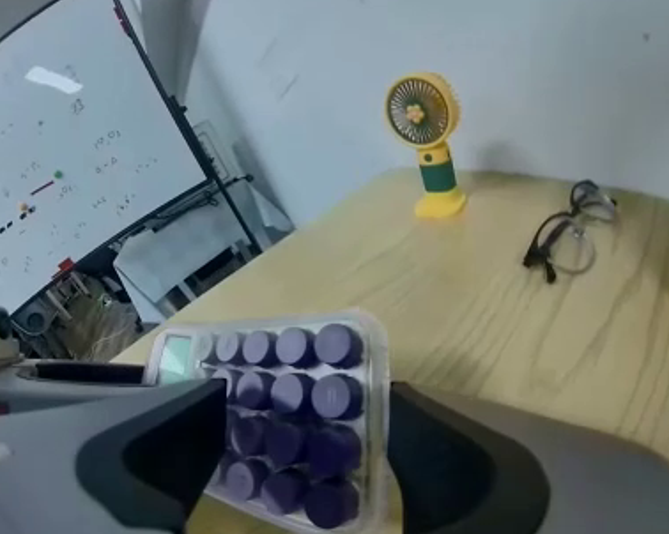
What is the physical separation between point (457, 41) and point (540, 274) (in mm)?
267

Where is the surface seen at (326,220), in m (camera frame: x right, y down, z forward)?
(-0.011, -0.069, 0.385)

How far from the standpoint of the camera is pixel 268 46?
18.90 inches

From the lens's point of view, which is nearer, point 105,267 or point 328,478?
point 328,478

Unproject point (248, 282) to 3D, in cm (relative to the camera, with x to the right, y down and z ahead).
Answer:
(-10.9, 2.0, 32.6)

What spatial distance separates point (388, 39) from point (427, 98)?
0.171 metres

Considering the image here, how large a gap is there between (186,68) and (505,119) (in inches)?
55.36

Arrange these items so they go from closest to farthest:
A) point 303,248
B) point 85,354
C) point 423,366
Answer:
point 423,366
point 303,248
point 85,354

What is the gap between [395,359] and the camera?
174 mm

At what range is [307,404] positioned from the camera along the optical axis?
0.093m

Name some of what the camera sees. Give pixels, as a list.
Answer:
- whiteboard (36, 193)

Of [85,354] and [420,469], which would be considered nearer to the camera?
[420,469]

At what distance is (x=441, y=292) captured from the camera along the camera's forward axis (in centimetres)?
20.2

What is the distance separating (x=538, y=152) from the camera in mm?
250

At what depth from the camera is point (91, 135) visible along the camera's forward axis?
1.917 ft

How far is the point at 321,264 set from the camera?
11.69 inches

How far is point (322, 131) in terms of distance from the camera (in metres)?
0.546

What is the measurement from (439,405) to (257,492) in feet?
0.245
